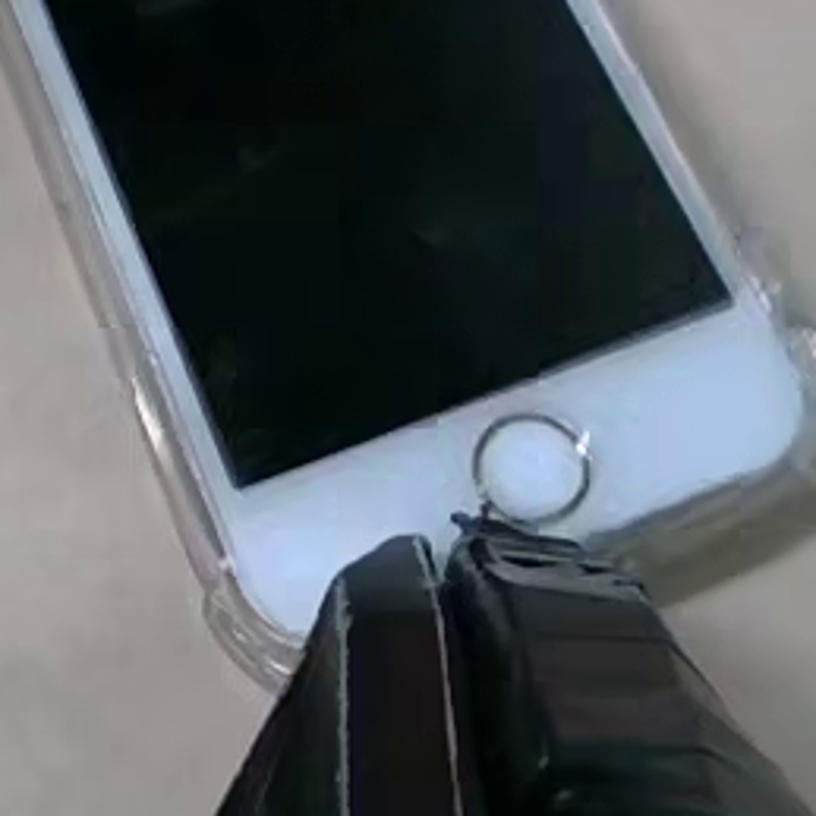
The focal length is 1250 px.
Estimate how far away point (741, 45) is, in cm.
12.8
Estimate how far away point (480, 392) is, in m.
0.110
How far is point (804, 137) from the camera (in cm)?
12.5
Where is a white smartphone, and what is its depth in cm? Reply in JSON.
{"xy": [417, 272], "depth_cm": 11.4}
